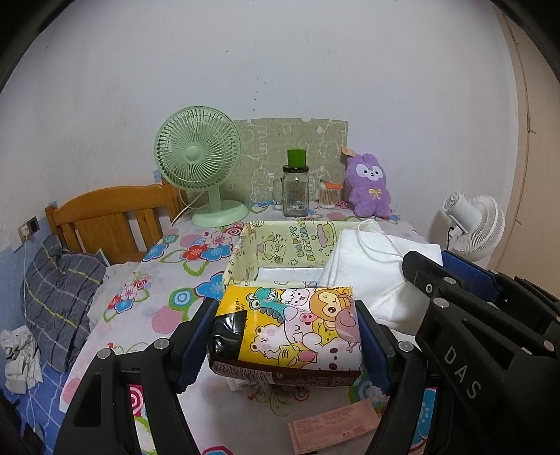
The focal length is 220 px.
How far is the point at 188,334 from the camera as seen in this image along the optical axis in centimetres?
7.9

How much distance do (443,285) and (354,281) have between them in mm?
63

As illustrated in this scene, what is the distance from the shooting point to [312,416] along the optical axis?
6.66 inches

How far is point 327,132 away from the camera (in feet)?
2.015

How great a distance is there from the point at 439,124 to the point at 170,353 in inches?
38.03

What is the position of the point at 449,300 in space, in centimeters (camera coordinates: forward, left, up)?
(6.8, -7.1, -2.3)

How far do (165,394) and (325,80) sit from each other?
0.756 m

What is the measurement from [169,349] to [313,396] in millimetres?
192

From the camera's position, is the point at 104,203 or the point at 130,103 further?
the point at 104,203

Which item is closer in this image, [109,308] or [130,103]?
[109,308]

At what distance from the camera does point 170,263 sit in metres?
0.414

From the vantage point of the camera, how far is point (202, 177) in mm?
466

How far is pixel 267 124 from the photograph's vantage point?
0.599 meters

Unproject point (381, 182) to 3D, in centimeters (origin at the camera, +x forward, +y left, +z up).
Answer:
(58.4, -30.1, 18.6)

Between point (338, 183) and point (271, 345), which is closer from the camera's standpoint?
point (271, 345)

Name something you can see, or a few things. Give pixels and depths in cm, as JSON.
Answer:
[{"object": "fabric bin", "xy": [245, 252], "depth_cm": 30.4}, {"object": "cartoon tissue pack", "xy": [294, 331], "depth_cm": 9.2}]

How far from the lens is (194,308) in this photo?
309 mm

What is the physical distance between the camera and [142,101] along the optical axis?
506mm
